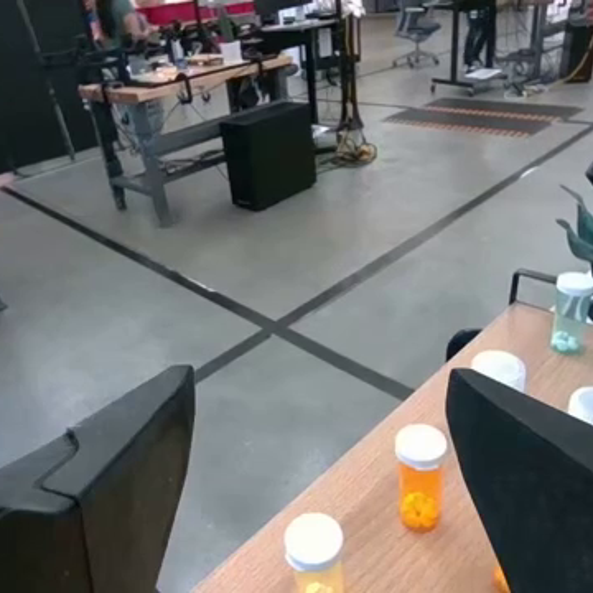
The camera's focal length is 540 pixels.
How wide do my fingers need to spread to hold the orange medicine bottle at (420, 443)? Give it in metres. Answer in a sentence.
Measured across, the orange medicine bottle at (420, 443) comes to 0.022 metres.
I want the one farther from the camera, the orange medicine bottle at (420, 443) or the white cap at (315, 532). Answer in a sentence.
In this photo, of the orange medicine bottle at (420, 443) and the white cap at (315, 532), the more distant one is the orange medicine bottle.
